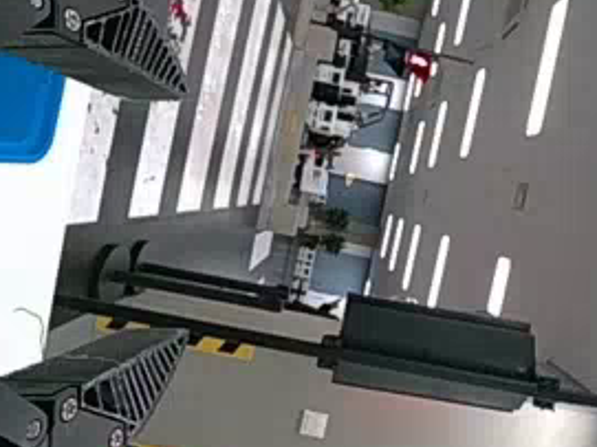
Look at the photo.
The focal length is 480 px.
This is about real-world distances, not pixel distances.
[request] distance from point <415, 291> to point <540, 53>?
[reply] around 3.58 metres
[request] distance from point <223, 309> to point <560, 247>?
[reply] around 2.25 metres
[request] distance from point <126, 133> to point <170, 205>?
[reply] around 0.79 metres
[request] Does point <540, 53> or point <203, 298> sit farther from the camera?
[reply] point <540, 53>
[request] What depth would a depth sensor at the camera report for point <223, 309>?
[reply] around 2.55 metres
